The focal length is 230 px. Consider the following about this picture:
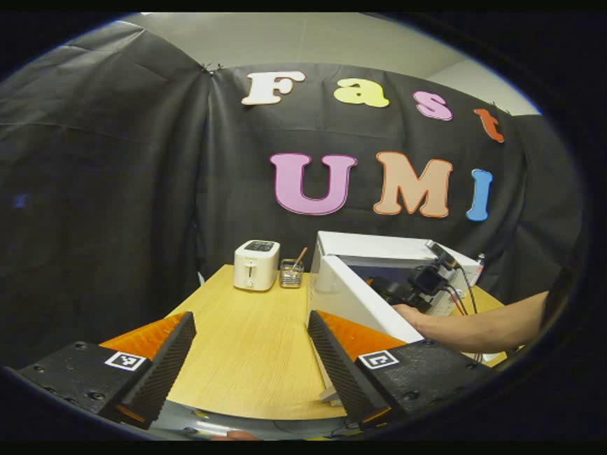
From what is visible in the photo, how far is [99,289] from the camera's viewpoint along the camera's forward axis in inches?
15.65

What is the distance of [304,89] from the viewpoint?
0.742 meters

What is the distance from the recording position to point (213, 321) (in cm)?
48.1

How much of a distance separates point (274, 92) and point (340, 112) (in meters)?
0.276

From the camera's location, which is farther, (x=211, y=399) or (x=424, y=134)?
(x=424, y=134)

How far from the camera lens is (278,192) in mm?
823

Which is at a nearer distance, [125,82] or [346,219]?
[125,82]

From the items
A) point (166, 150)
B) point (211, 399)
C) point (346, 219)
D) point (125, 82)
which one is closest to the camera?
point (211, 399)

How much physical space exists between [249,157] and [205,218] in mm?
333

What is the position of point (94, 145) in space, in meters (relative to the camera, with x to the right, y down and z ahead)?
(-0.503, -0.250, 0.339)

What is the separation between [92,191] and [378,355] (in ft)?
2.115

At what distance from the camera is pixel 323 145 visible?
79.9cm

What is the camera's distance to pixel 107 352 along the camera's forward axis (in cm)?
4.9

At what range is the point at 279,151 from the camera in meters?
0.796

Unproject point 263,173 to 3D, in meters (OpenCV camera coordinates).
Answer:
(-0.144, -0.230, 0.810)

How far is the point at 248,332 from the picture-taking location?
1.520 feet

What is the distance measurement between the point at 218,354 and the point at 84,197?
0.535 metres
